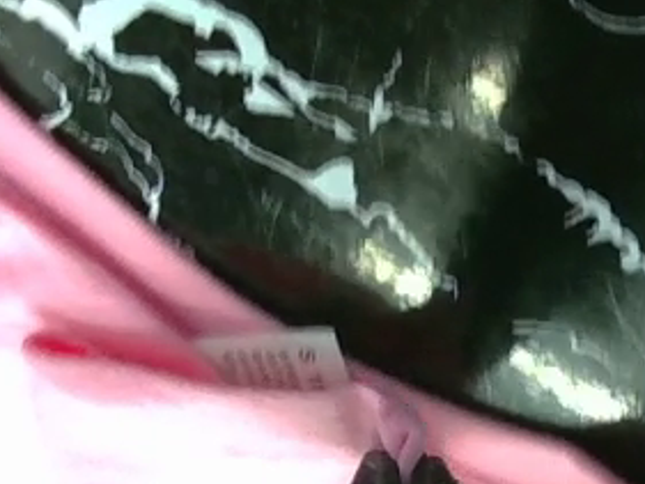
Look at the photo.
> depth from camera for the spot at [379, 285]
The spot at [379, 285] sits about 14.2 centimetres away.
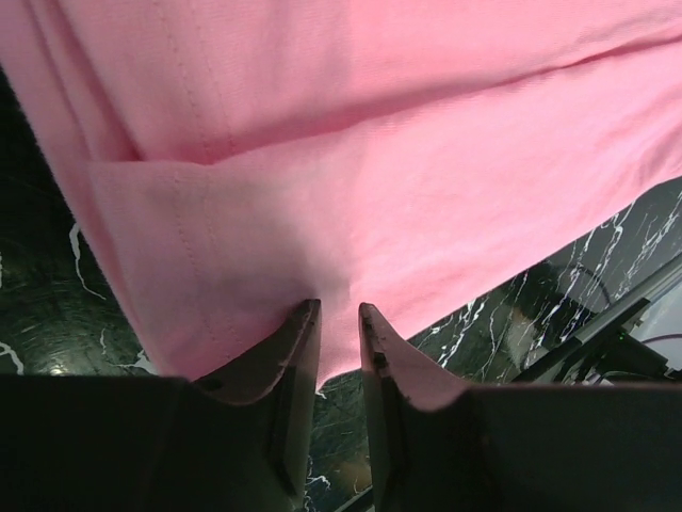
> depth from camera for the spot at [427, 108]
The spot at [427, 108] sits about 12.6 centimetres away.
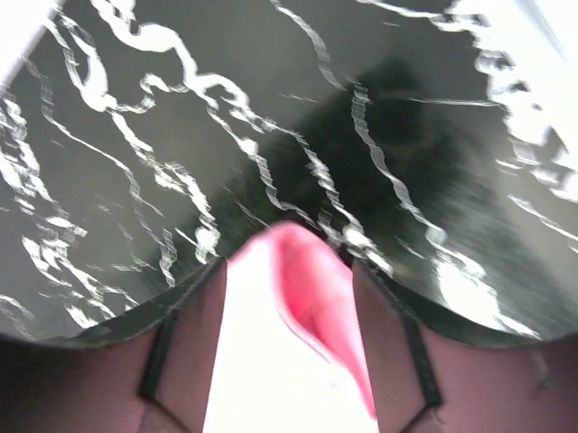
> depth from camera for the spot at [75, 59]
The spot at [75, 59] sits about 19.0 centimetres away.
